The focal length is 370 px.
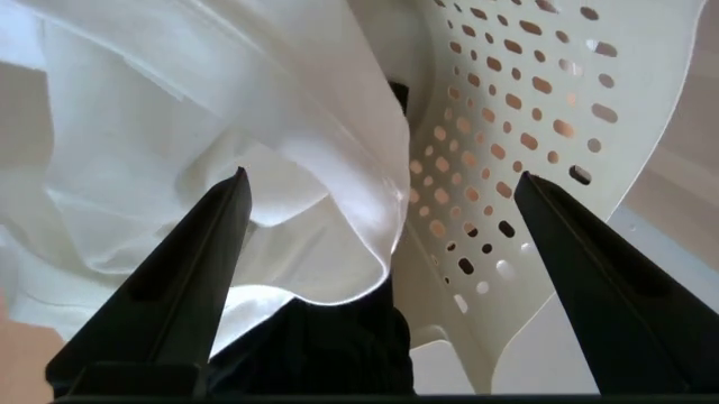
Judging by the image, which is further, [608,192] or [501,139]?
[501,139]

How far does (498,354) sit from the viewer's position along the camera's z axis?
0.406 metres

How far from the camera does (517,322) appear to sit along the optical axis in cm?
41.5

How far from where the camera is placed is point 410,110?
57.2 cm

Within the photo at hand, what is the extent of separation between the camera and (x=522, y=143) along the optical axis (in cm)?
44.1

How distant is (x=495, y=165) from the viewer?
1.565ft

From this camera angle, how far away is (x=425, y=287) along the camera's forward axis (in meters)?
0.464

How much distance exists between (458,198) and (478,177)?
38 millimetres

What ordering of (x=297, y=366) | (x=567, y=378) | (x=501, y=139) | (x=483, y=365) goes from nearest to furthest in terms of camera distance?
(x=297, y=366) → (x=483, y=365) → (x=501, y=139) → (x=567, y=378)

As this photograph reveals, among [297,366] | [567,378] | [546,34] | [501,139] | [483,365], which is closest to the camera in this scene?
[297,366]

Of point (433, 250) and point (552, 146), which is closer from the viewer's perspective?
point (552, 146)

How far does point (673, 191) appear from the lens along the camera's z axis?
649mm

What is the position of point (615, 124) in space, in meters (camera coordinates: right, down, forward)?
(0.241, -0.073, 0.339)

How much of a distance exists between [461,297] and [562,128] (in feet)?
0.735

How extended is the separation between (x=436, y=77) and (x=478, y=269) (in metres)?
0.287

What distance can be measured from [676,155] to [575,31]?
1.487ft

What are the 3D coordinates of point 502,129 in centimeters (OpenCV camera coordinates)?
(18.6, -9.2, 46.6)

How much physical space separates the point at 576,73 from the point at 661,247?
1.755ft

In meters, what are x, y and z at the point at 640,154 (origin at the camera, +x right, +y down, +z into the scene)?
(0.257, -0.043, 0.329)

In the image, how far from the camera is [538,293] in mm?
415

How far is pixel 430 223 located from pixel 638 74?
11.31 inches

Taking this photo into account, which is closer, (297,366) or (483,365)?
(297,366)

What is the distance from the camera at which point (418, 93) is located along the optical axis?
566 mm
